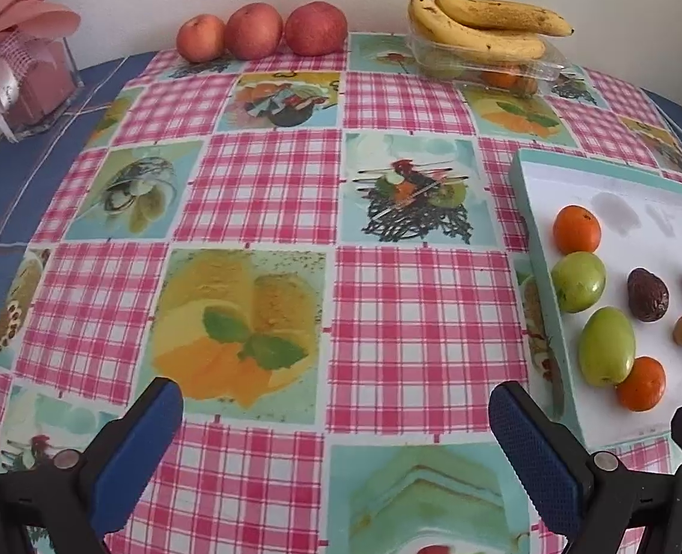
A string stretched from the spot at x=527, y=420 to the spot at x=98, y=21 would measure 27 inches.
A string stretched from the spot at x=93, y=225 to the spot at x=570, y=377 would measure 14 inches.
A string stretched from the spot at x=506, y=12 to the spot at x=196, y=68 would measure 15 inches.
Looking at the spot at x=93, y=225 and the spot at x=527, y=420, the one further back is the spot at x=93, y=225.
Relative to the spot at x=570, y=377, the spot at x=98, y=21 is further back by 9 inches.
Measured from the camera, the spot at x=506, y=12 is 12 inches away.
